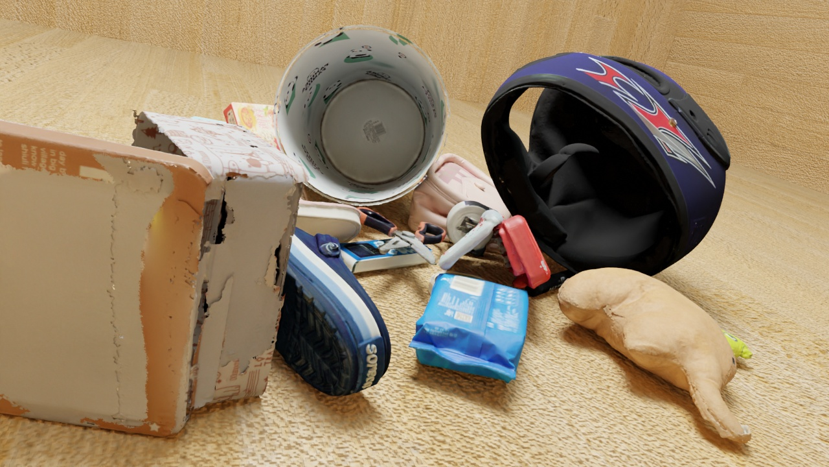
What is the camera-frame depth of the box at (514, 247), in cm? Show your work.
Edge pixels: (444, 252), (549, 278)
True span parallel to the image plane: about 12.2 cm
Apparent span = sqrt((549 - 444)^2 + (278 - 252)^2) = 108 px
Focal length: about 590 px
Depth = focal length * true span / apparent span = 590 * 12.2 / 108 = 66.6 cm
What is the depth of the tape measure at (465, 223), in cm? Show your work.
Edge pixels: (471, 200), (471, 255)
True span parallel to the image plane: about 7.3 cm
Apparent span = 255 - 200 = 55 px
Depth = focal length * true span / apparent span = 590 * 7.3 / 55 = 78.3 cm
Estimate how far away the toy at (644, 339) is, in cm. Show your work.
Edge pixels: (559, 287), (750, 437)
True span parallel to the image plane: about 23.5 cm
Apparent span = sqrt((750 - 559)^2 + (437 - 287)^2) = 243 px
Depth = focal length * true span / apparent span = 590 * 23.5 / 243 = 57.1 cm
